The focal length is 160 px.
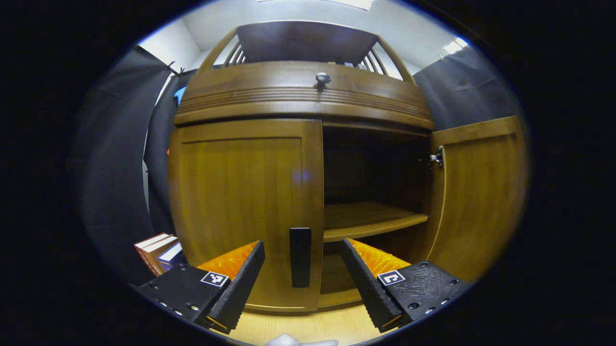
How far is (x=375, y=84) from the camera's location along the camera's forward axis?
0.784 ft

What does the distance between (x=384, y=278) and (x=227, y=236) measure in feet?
0.766

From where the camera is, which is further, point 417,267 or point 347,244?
point 347,244

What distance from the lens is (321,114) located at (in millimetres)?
227

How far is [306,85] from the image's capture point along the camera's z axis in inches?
8.87

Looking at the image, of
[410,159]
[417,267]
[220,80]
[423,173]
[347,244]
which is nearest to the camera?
[417,267]

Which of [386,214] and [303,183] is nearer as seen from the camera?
[303,183]

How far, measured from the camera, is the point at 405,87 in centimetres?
24.8

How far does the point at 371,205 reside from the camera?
1.486ft

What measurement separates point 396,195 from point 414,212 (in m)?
0.109

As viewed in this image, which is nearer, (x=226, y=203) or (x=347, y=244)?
(x=347, y=244)

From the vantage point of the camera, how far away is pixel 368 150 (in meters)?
0.627

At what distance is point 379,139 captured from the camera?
346 millimetres

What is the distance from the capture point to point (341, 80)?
232 millimetres

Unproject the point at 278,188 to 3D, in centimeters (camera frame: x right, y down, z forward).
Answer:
(-3.9, 2.1, 22.3)

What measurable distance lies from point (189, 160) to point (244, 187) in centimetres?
11.3

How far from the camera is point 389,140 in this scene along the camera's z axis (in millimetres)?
341

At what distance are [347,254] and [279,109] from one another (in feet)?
0.776

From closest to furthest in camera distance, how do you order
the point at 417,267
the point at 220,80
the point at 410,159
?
the point at 417,267 → the point at 220,80 → the point at 410,159

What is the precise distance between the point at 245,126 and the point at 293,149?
8.7cm

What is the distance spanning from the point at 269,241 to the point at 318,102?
0.267 metres

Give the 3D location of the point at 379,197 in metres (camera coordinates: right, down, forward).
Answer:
(0.278, 0.095, 0.521)

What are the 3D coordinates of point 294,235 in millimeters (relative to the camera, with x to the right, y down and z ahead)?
(-16, 98, 206)
